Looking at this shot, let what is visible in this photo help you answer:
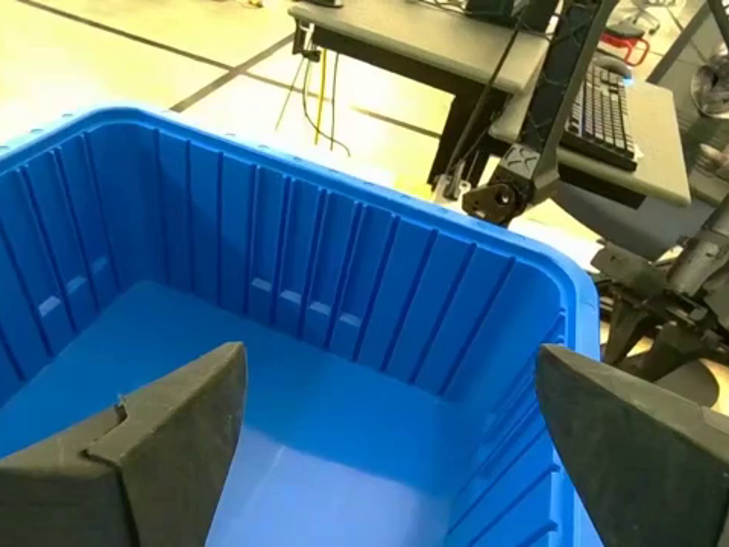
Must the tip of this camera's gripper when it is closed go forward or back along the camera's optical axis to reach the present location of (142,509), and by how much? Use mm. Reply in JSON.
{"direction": "back", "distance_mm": 48}

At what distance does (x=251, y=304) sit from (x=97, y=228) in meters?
0.16

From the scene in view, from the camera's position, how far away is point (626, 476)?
0.08 metres

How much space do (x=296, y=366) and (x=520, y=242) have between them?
0.25 m

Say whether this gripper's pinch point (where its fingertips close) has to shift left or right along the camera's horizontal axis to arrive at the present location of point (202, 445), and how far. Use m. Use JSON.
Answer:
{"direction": "left", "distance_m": 0.033}

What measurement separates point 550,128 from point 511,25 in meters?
0.61

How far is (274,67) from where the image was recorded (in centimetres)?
305.0

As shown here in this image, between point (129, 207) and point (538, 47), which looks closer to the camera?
point (129, 207)

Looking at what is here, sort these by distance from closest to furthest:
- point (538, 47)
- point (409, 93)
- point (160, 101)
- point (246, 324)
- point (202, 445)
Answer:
point (202, 445), point (246, 324), point (538, 47), point (160, 101), point (409, 93)

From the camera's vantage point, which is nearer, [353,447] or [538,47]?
[353,447]

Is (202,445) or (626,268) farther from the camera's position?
(626,268)

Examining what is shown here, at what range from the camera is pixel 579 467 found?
91 millimetres

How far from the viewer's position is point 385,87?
10.040 ft

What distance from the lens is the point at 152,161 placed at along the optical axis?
436 millimetres

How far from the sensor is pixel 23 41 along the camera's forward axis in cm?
270.1

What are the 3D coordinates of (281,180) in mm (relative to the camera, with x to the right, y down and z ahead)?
(-70, -78, 411)

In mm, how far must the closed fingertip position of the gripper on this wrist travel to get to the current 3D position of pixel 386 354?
384

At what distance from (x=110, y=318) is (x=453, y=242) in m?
0.35

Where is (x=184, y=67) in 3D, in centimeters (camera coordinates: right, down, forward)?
(-105.1, -119.9, 283.2)

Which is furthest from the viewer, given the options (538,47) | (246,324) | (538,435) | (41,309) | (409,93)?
(409,93)

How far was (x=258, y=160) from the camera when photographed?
1.346 feet

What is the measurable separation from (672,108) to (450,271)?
97.6 cm

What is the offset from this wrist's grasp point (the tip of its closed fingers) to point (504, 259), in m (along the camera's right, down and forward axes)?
(0.104, -0.031, 0.281)

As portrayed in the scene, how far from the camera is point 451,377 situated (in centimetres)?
48.0

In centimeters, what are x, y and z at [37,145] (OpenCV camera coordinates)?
(-24.0, -9.4, 35.0)

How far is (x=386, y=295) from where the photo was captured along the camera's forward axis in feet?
1.47
